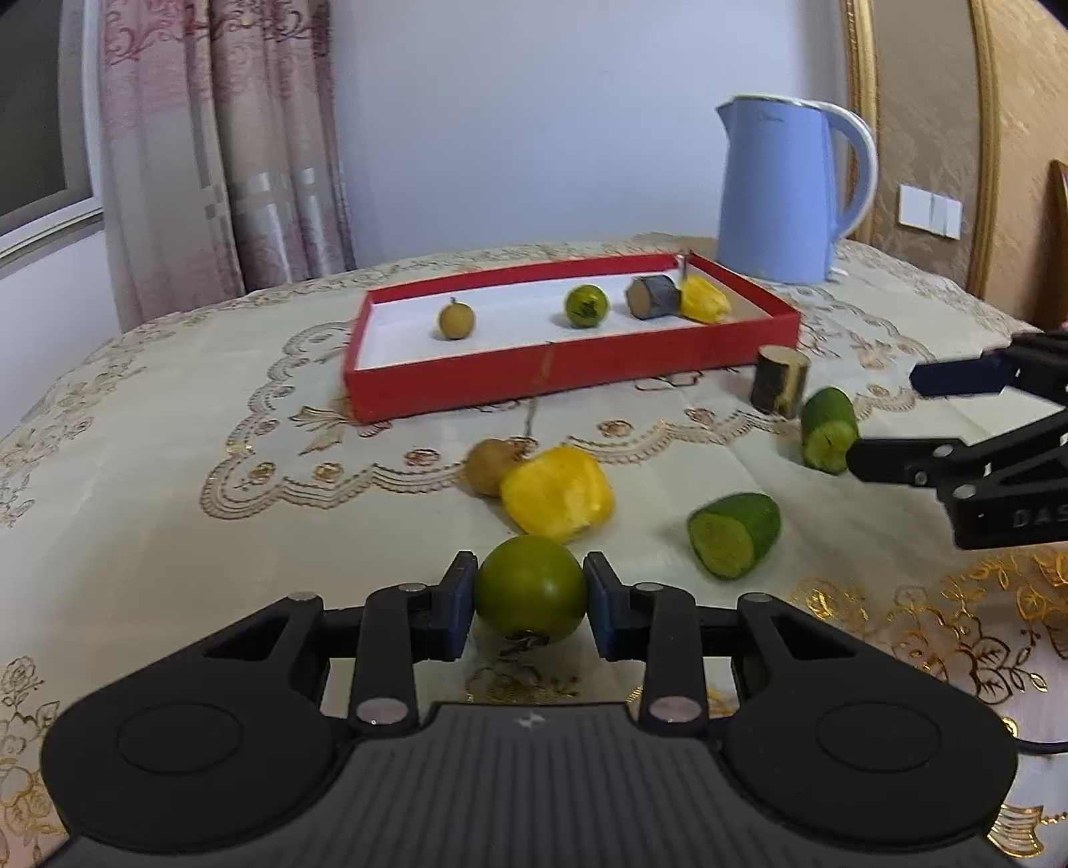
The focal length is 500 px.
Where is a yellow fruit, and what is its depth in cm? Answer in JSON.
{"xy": [558, 495], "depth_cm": 20.2}
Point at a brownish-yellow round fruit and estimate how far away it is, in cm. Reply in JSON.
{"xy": [491, 459], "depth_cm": 22.1}
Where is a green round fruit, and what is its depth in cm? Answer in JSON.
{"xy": [528, 585], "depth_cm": 12.8}
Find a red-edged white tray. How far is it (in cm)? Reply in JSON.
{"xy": [520, 350], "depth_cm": 28.4}
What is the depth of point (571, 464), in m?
0.209
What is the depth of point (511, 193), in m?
1.145
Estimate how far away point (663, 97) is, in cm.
92.5
